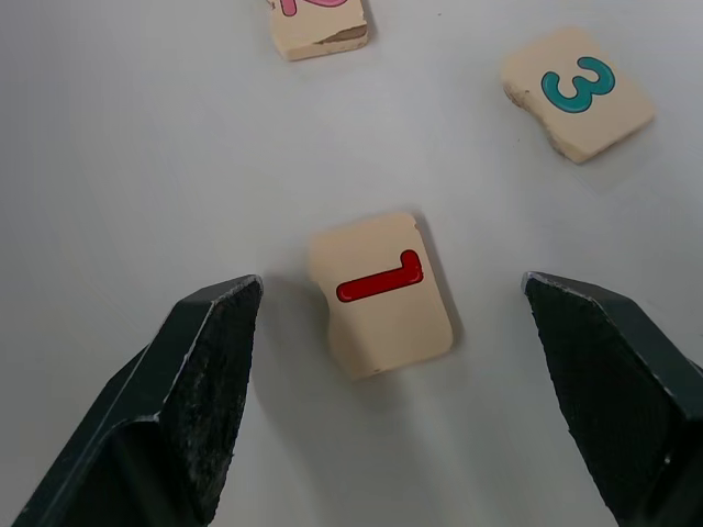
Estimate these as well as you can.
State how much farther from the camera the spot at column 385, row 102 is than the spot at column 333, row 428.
About 2.4 cm.
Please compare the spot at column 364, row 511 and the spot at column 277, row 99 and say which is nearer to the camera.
The spot at column 364, row 511.
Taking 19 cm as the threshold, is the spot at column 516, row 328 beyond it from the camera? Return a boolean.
False
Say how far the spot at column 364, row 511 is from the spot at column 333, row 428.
About 1.8 cm.
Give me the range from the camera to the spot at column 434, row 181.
About 11.0 cm.
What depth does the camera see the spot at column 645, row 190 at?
About 10.7 cm.
